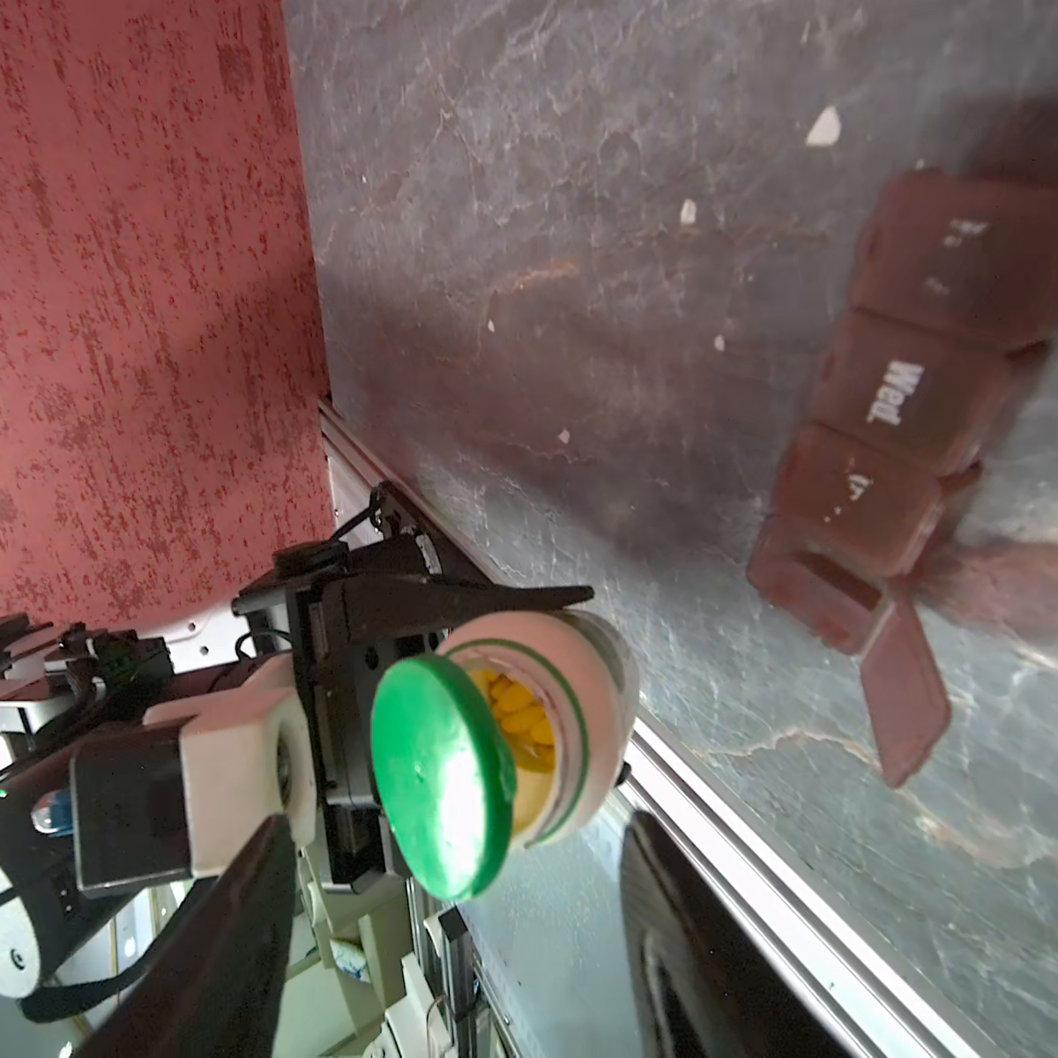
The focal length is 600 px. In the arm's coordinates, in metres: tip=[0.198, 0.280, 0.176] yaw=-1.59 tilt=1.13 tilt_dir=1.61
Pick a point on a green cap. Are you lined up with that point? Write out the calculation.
Green cap: at (444, 765)
Going straight down, the gripper lands at: (492, 829)
Error right in the image ~ -0.012 m
Error up in the image ~ 0.003 m
Image right, in the arm's axes = (cos(yaw), sin(yaw)) = (cos(-1.59), sin(-1.59)) = (-0.019, -1.000)
Image up, in the arm's axes = (-sin(yaw), cos(yaw)) = (1.000, -0.019)
Move = error right * image right + error up * image up = -0.012 * (-0.019, -1.000) + 0.003 * (1.000, -0.019) = (0.003, 0.012) m
New position = tip + move = (0.198, 0.280) + (0.003, 0.012) = (0.201, 0.292) m
Distance to move = sqrt(0.003**2 + 0.012**2) = 0.012 m
Lined up (within 0.02 m)? 0.012 < 0.02, so yes
